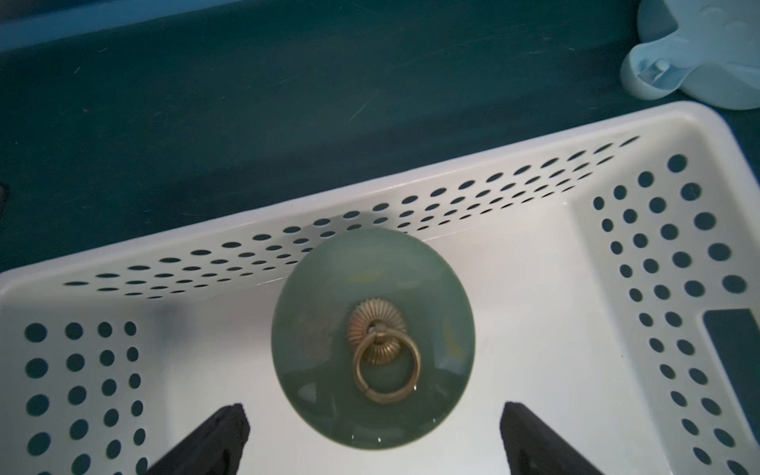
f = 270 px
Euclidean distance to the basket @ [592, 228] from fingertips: 7.3 inches
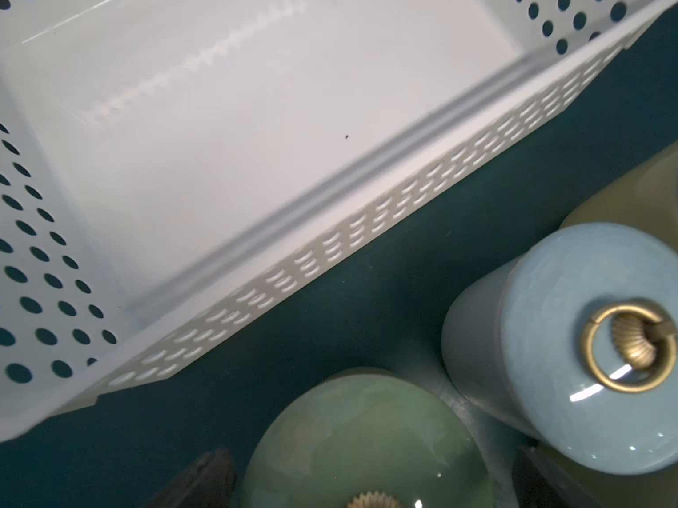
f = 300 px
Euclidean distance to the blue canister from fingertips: 2.8 inches
